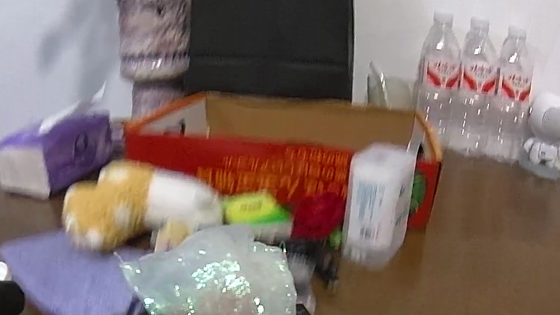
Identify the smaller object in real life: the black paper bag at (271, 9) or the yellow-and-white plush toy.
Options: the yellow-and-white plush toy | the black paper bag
the yellow-and-white plush toy
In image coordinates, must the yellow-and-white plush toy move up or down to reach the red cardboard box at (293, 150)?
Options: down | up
up
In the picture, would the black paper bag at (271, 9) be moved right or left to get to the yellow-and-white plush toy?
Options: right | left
left
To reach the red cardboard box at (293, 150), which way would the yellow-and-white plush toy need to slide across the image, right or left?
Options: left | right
right
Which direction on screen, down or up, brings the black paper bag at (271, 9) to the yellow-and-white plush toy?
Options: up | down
down
